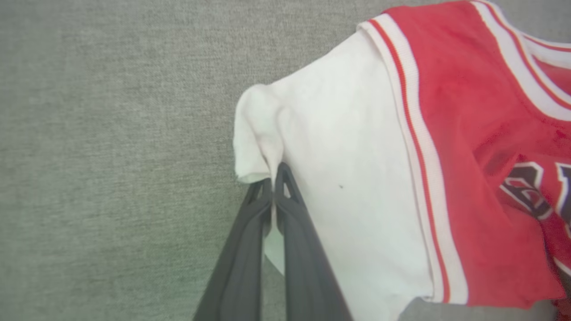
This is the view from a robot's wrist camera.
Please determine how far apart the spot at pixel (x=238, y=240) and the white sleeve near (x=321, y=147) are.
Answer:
around 0.067m
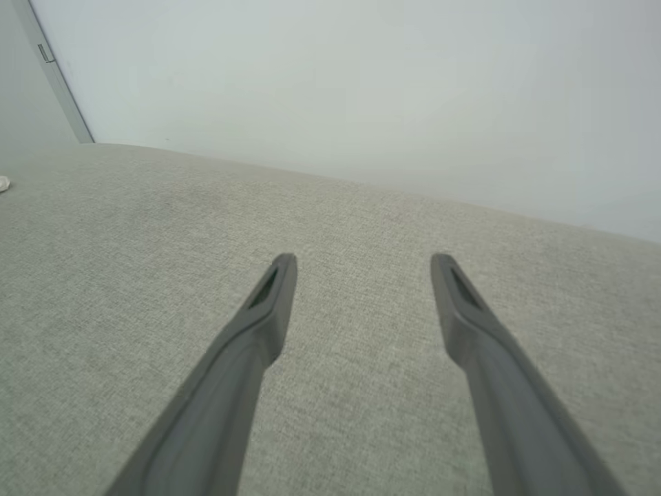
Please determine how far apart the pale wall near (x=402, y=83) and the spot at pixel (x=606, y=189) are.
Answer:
around 0.289m
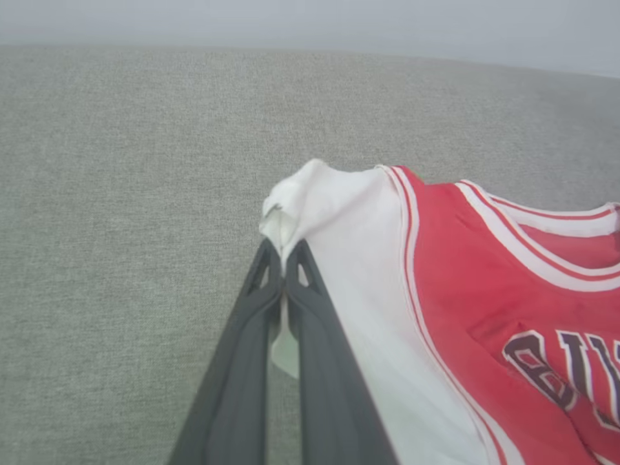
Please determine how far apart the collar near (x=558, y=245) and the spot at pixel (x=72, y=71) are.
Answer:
around 0.416m
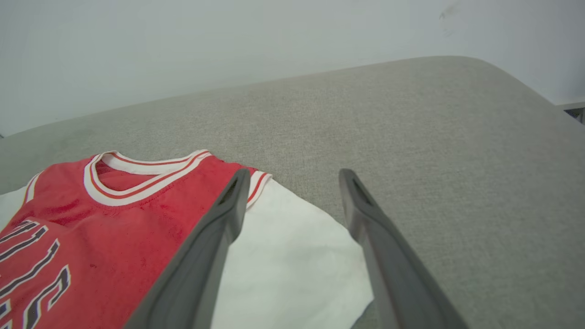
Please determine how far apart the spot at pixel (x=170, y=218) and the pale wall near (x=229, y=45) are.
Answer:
around 0.465m
